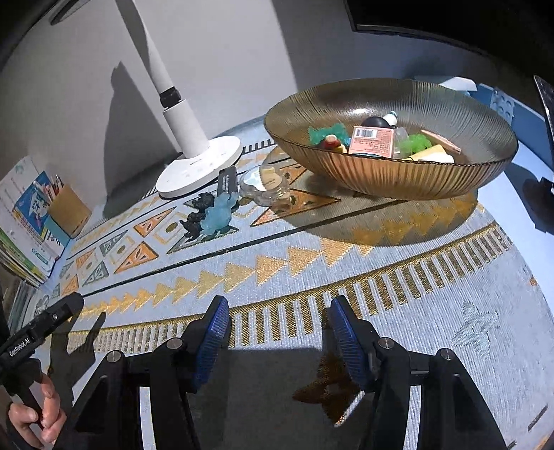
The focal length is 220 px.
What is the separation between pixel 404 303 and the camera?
114 millimetres

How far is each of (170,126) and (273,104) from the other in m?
0.191

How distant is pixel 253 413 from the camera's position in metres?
0.091

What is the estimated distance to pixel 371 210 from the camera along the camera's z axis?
0.174m

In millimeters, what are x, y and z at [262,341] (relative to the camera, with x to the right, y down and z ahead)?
(-9, 73, 124)

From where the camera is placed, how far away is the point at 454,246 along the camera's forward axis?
0.412 feet

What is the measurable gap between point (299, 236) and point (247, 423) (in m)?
0.143

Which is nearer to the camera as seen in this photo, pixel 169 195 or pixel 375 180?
pixel 375 180

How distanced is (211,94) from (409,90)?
0.333 meters

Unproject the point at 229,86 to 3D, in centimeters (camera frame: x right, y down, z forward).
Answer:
(-8.5, -25.6, 33.6)

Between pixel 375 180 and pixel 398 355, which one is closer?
pixel 398 355

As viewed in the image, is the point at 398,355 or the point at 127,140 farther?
the point at 127,140

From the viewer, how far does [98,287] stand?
8.39 inches

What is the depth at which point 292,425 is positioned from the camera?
8.1cm

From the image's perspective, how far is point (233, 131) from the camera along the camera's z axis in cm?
39.5

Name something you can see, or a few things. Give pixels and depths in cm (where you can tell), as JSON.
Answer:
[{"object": "stand", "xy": [549, 110]}, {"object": "amber ribbed glass bowl", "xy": [382, 170]}, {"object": "clear round case", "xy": [268, 186]}, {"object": "black stick", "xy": [227, 181], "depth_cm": 25.3}, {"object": "pink card", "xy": [371, 142], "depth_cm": 17.2}]

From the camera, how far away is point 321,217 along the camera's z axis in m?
0.185

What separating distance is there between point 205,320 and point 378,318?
0.099 m
